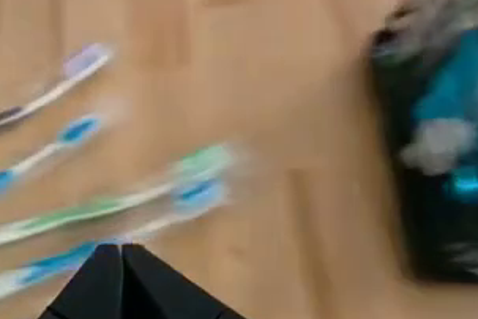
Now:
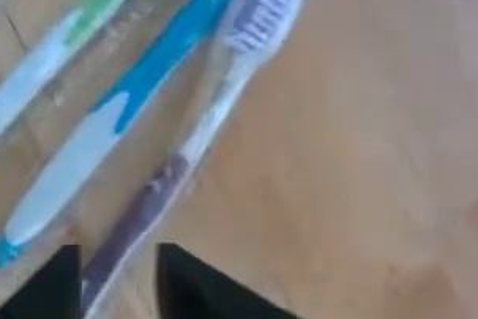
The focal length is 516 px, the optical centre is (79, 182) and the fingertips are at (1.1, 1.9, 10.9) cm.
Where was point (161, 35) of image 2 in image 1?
[70, 249]
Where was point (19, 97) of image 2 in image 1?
out of view
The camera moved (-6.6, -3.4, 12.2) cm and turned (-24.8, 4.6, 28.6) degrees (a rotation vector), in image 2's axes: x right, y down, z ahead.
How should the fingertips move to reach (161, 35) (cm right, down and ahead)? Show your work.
Match in image 1: (70, 249)
Lens distortion: small
Corrected for the turn = (70, 249) rotated by (24.8, -4.6, -28.6) degrees = (6, 36)
Disparity in x = 6 - 161 = -155 px
Pixels from centre = 6 - 79 = -73 px
Depth = (focal length · move right - pixels from centre · move ahead) / disparity = (516 · (-6.6) - (-73) · 12.2) / (-155) = (-3405.6 - (-890.6)) / (-155) = -2515 / (-155) = 16.2 cm
Right of the camera = (x - centre x) · depth / focal length = (161 - 79) · 16.2 / 516 = 2.6 cm
Down from the camera = (y - centre y) · depth / focal length = (35 - 182) · 16.2 / 516 = -4.6 cm
From the fingertips = (right, down, depth) - fingertips = (2.6, -4.6, 16.2) - (1.1, 1.9, 10.9) = (1.5, -6.5, 5.3) cm
Between the fingers? no
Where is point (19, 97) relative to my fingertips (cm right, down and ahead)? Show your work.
Match in image 1: out of view, so can't triangulate
Depth by eye ≈ 16.7 cm
Right of the camera = (x - centre x) · depth / focal length = (19 - 79) · 16.7 / 516 = -1.9 cm
Down from the camera = (y - centre y) · depth / focal length = (97 - 182) · 16.7 / 516 = -2.8 cm
From the fingertips = (right, down, depth) - fingertips = (-1.9, -2.8, 16.7) - (1.1, 1.9, 10.9) = (-3.0, -4.7, 5.8) cm
Between the fingers? no
